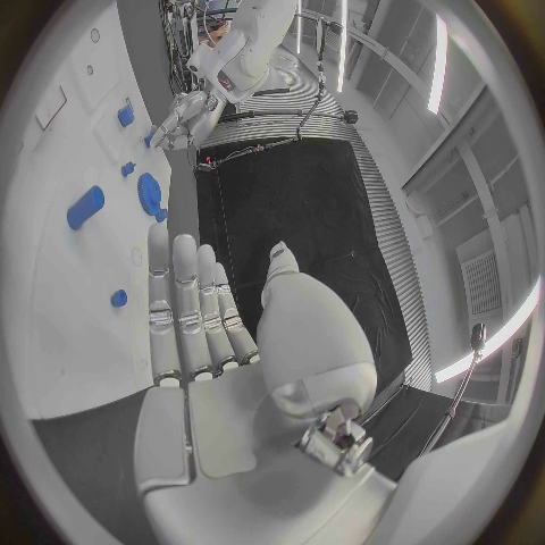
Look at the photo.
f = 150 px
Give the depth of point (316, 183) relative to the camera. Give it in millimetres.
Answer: 1043 mm.
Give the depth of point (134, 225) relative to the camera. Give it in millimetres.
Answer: 173 mm.
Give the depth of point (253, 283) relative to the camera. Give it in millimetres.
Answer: 910 mm.
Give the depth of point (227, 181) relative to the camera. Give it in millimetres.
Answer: 920 mm.
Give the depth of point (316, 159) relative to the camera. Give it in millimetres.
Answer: 1054 mm.
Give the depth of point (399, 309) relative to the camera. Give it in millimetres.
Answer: 1046 mm.
